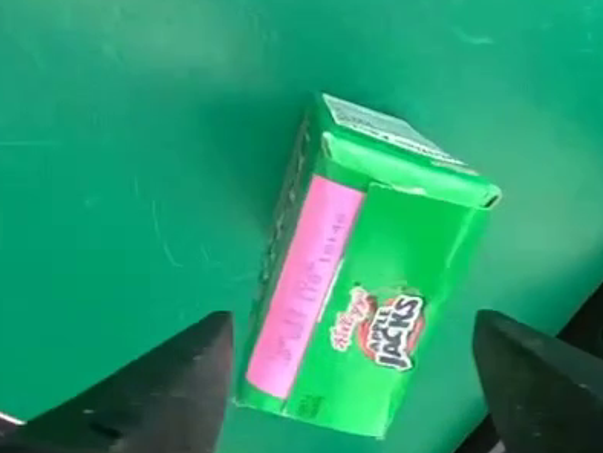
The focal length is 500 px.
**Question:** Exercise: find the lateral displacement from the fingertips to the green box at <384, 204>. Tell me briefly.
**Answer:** Something like 0.3cm right.

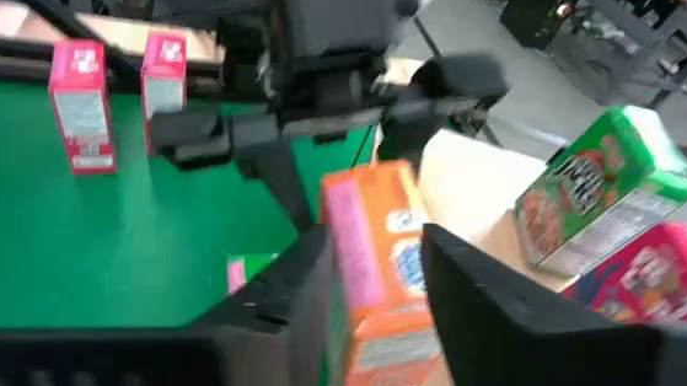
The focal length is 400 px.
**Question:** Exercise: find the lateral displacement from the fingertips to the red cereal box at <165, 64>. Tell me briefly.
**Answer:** Something like 19.5cm left.

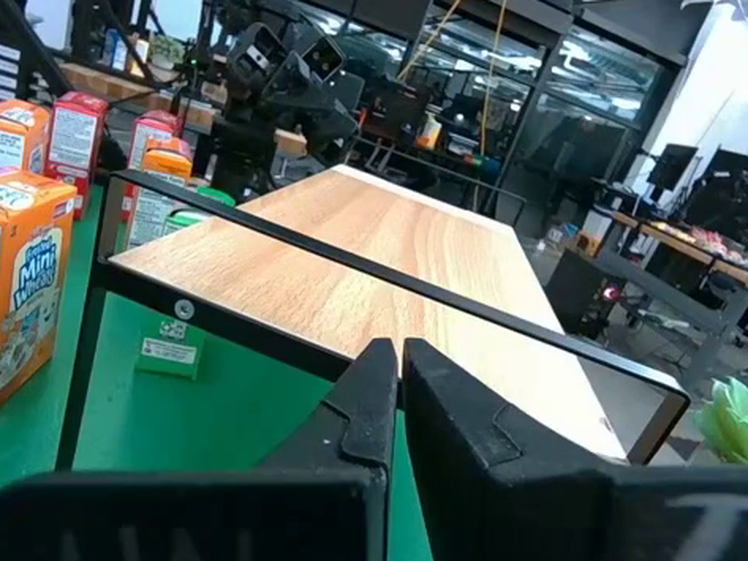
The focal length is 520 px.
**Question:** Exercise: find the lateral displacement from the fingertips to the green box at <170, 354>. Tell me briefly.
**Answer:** Something like 14.2cm left.

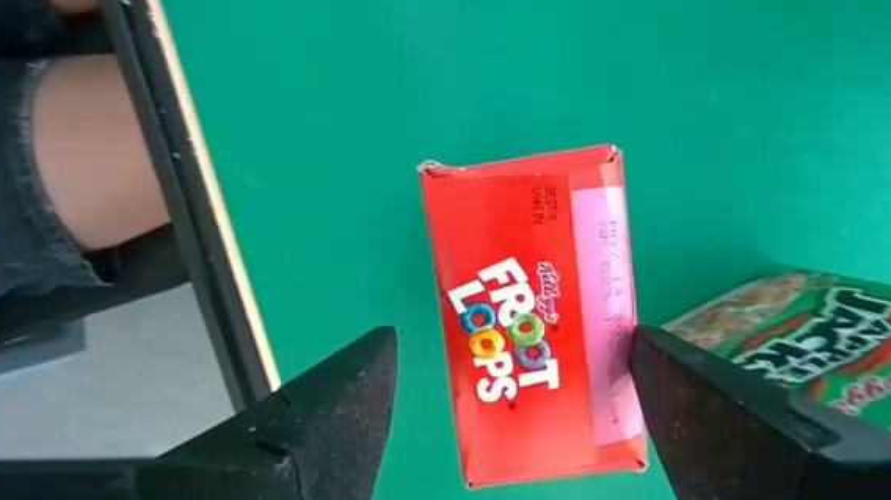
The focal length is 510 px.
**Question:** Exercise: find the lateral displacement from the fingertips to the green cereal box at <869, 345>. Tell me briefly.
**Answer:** Something like 9.7cm right.

